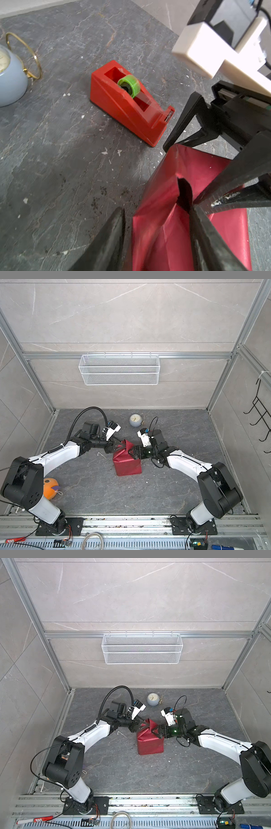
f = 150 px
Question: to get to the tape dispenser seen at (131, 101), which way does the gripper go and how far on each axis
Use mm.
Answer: Left: 41 millimetres / up: 13 millimetres / forward: 185 millimetres

